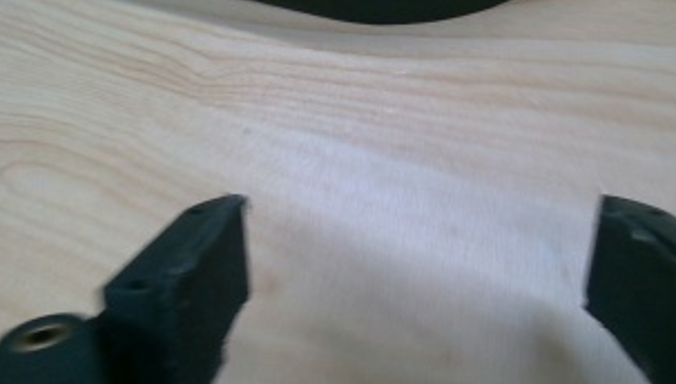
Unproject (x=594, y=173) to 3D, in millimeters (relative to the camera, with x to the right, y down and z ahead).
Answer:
(70, -5, 127)

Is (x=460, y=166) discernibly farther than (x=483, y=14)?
No

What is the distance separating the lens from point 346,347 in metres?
0.116

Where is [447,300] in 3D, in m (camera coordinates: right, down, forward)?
(0.027, 0.027, 0.117)

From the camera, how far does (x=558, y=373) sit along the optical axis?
0.104m

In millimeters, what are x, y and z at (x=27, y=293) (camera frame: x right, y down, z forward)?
(-85, 28, 139)

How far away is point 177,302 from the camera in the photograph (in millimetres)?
69

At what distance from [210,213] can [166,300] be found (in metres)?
0.027

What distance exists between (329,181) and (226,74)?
5.8cm

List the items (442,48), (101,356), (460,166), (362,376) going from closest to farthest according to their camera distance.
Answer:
(101,356), (362,376), (460,166), (442,48)

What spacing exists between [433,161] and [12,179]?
133 mm

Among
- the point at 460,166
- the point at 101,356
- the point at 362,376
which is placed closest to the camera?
the point at 101,356

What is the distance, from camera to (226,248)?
3.45 inches

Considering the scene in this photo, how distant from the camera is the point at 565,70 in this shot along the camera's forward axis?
0.145 metres

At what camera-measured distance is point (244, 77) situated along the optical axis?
167 millimetres

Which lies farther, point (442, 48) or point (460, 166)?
point (442, 48)

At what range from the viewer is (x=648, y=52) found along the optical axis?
0.143 m

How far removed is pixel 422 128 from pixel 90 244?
0.102m

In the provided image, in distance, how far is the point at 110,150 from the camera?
0.161 metres

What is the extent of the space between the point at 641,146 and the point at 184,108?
14.0 cm

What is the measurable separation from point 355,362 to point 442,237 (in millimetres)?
39

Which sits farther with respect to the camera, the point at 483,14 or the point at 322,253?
the point at 483,14

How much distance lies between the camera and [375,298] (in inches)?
4.75
